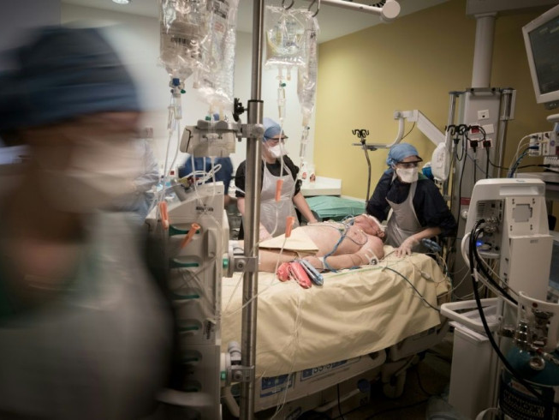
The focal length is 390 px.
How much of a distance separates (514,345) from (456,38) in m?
2.96

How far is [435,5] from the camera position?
368 cm

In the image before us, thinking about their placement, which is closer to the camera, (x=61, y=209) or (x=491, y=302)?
(x=61, y=209)

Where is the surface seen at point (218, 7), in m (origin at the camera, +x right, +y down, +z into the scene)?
(-0.17, -0.57, 1.10)

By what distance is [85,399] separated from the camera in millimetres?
734

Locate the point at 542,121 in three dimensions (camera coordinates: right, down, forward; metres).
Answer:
(2.07, -0.70, 3.04)

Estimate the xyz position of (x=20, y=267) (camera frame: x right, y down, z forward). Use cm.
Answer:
(-48, 11, 72)

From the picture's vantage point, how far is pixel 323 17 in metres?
4.09

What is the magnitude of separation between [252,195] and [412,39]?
3481mm

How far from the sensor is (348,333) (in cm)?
192

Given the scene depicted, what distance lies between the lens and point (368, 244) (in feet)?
8.12

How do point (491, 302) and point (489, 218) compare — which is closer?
point (489, 218)

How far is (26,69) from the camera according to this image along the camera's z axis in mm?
761

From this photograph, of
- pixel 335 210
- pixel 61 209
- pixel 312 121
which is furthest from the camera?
pixel 312 121

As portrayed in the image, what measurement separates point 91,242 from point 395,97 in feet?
13.0

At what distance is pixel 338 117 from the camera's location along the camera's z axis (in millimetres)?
4992

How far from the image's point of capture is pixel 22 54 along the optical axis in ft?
2.53

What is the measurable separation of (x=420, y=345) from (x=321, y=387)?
778 millimetres

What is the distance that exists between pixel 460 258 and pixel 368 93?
229 centimetres

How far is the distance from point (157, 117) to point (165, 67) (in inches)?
8.7

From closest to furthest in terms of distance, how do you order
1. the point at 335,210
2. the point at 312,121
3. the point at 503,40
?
the point at 503,40 → the point at 335,210 → the point at 312,121

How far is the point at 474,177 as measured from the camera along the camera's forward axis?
2998 mm

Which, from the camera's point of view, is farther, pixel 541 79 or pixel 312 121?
pixel 312 121
